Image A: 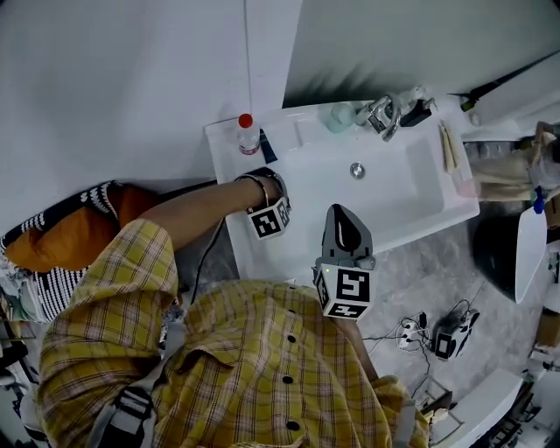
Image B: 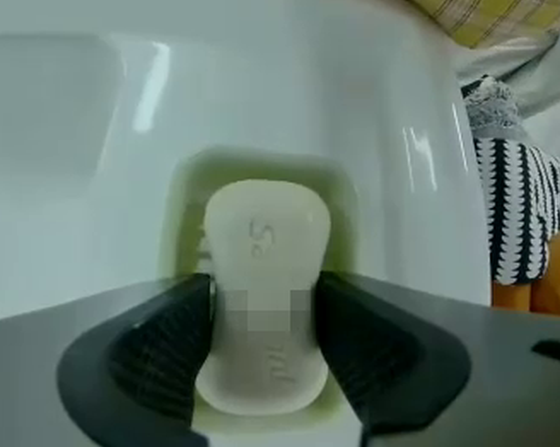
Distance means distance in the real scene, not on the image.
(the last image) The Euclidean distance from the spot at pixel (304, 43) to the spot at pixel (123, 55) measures 11.8 cm.
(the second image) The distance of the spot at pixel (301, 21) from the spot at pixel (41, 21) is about 18.2 cm.
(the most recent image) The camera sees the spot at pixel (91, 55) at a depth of 12.4 cm.
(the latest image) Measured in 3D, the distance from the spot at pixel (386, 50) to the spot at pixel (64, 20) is 21.6 cm.
